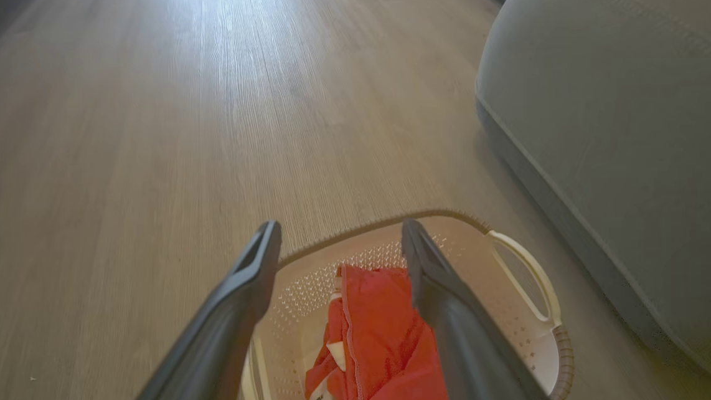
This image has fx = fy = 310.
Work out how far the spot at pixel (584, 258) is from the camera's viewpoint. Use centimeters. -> 43.5 cm
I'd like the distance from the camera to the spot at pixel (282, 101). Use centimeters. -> 73.6 cm
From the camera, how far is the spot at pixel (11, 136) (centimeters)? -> 70.6 cm
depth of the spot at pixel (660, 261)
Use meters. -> 0.312 m
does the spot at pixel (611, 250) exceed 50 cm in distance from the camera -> no
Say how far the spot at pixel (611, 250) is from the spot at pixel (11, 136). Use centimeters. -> 124.7 cm
